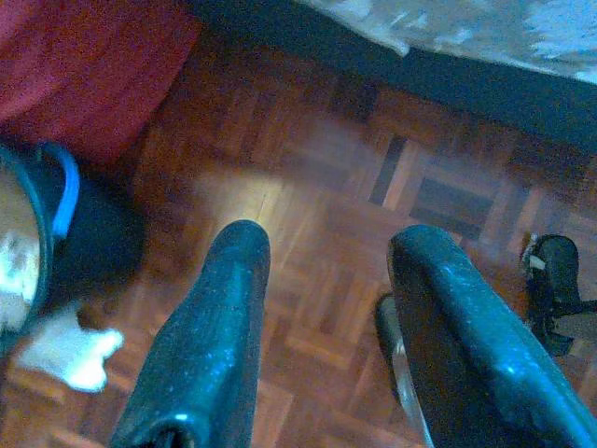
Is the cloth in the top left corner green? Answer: No, the cloth in the top left corner is red.
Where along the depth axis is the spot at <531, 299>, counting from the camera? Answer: 62.9 centimetres
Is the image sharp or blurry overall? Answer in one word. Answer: Blurry
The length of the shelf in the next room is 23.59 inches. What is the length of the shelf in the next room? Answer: The shelf in the next room is 23.59 inches long.
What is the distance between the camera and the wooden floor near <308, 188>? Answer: 66.5 centimetres
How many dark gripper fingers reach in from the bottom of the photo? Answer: Two dark gripper fingers reach in from the bottom.
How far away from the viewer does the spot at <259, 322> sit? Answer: 7.6 centimetres
